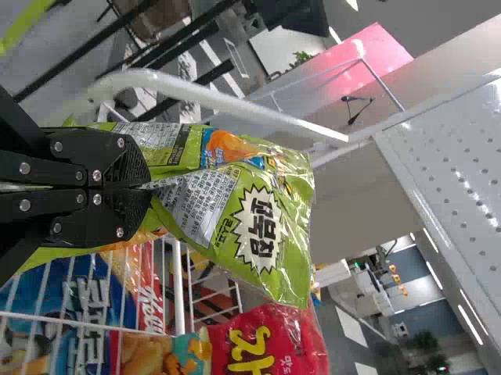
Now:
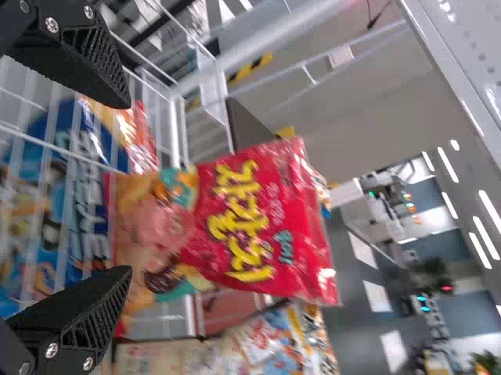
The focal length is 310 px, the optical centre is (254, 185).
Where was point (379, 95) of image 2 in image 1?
[362, 185]
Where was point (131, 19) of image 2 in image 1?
[128, 105]
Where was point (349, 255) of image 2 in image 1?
[338, 333]
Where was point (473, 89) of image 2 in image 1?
[469, 272]
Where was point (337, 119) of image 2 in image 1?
[324, 206]
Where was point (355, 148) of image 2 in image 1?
[342, 231]
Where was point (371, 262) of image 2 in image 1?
[360, 339]
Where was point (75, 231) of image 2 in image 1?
out of view
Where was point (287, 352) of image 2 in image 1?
out of view
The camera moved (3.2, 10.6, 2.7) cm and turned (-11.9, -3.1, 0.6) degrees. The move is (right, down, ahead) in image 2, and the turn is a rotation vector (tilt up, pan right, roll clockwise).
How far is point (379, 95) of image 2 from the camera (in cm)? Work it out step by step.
Match in image 1: (362, 185)
Lens distortion: small
Without the rotation = (362, 185) rotated by (11.9, 3.1, -0.6) degrees = (384, 118)
Parallax in y = 118 − 95 = 23 px
Pixels from centre = 118 − 185 = -67 px
Depth = (focal length × move down − pixels from centre × move ahead) / parallax = (310 × 10.6 − (-67) × 2.7) / 23 = (3286 − (-180.9)) / 23 = 3466.9 / 23 = 150.7 cm
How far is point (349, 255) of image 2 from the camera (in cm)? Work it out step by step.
Match in image 1: (338, 333)
Lens distortion: small
Without the rotation = (338, 333) rotated by (11.9, 3.1, -0.6) degrees = (351, 261)
Parallax in y = 261 − 255 = 6 px, too small to triangulate
Estimated depth ≈ 503.5 cm
